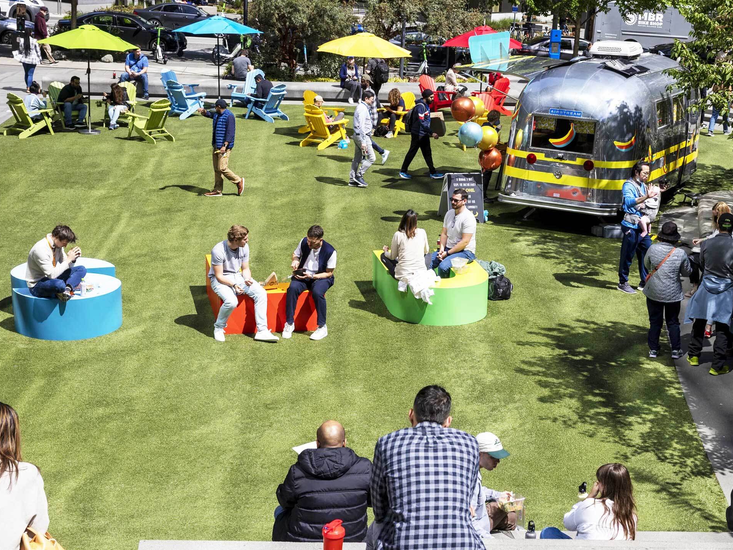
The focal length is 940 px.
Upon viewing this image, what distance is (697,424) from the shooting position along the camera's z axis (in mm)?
9606

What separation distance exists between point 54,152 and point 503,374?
1252 cm

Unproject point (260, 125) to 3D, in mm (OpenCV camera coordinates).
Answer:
(-2540, -3582, 22743)

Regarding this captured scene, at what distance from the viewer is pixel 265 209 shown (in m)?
16.4

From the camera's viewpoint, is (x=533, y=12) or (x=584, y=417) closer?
(x=584, y=417)

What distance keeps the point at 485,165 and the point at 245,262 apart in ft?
21.8

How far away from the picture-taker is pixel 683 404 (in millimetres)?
10012

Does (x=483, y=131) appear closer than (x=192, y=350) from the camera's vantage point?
No

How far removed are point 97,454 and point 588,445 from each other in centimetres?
461

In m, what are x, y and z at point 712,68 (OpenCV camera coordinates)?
(4.57, -2.73, 12.39)

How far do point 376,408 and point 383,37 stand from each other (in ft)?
90.2

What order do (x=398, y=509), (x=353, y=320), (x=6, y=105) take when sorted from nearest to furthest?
(x=398, y=509)
(x=353, y=320)
(x=6, y=105)

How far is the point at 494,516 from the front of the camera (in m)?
6.71

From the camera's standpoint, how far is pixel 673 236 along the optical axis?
1054 cm

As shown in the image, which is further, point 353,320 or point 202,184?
point 202,184

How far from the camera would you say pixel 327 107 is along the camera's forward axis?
24.9 m

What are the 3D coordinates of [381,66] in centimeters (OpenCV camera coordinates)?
(42, -567, 2567)

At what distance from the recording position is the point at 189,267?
13569 millimetres

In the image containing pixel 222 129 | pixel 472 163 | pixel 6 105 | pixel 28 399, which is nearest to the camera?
pixel 28 399

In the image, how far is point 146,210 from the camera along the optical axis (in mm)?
16157

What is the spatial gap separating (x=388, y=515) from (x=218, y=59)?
22.6 m

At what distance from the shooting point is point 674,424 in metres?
9.58

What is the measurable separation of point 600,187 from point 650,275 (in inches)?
184
